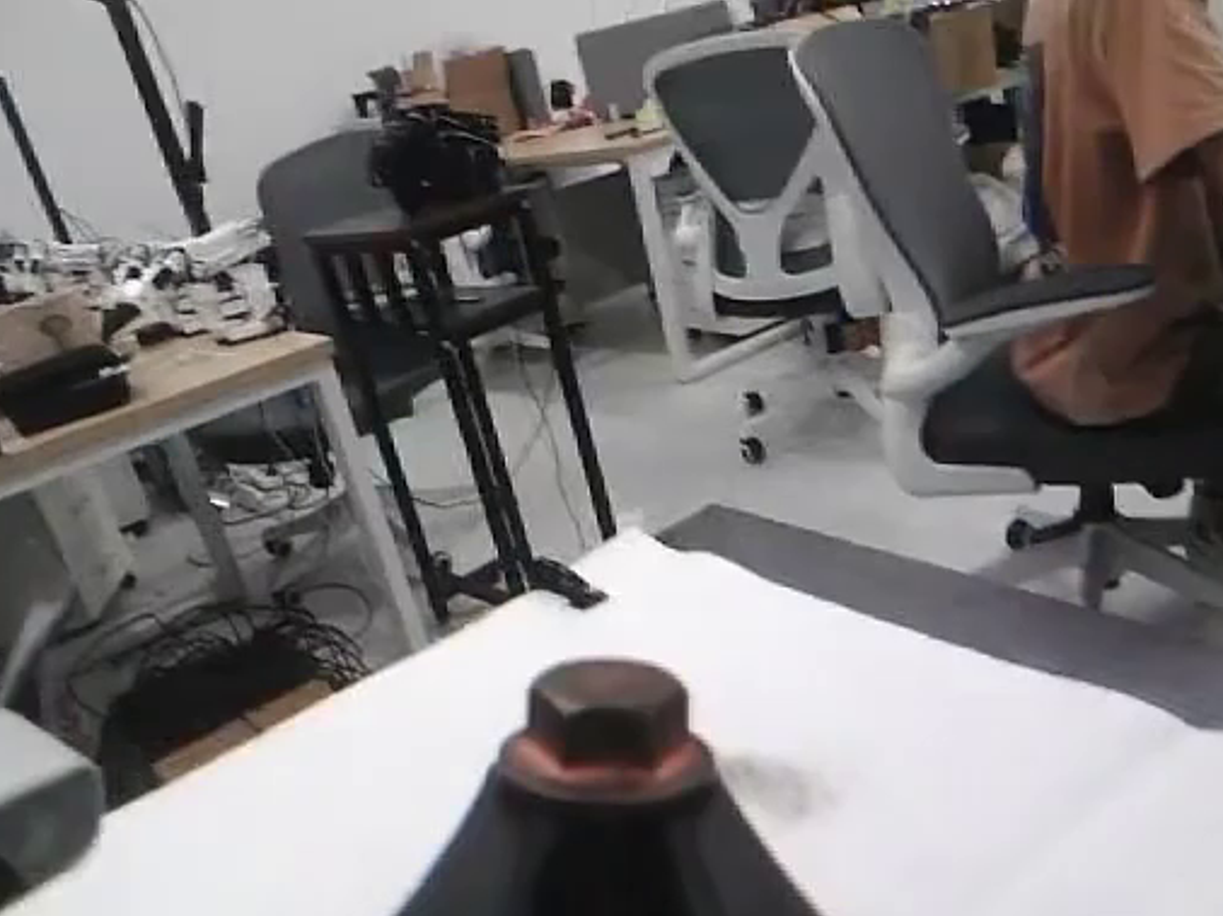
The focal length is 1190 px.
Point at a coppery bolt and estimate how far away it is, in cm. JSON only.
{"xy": [595, 711], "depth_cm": 10.4}
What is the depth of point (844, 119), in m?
1.617
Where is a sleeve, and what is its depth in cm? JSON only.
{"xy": [1180, 90], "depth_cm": 132.2}
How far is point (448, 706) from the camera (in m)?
0.711
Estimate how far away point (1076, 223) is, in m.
1.501
